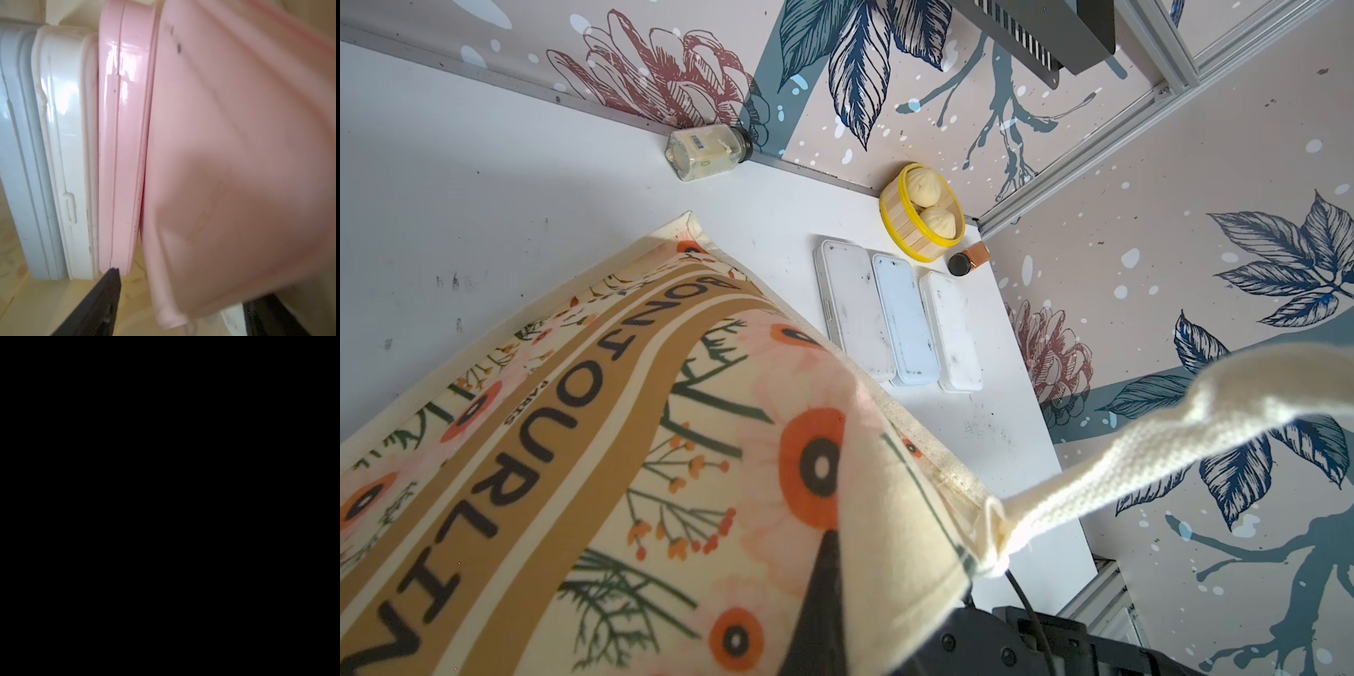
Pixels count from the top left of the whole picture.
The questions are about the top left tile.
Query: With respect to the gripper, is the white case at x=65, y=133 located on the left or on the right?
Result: left
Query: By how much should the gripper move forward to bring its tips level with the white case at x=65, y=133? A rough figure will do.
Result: approx. 4 cm
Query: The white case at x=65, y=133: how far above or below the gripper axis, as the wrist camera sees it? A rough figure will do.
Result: 6 cm up
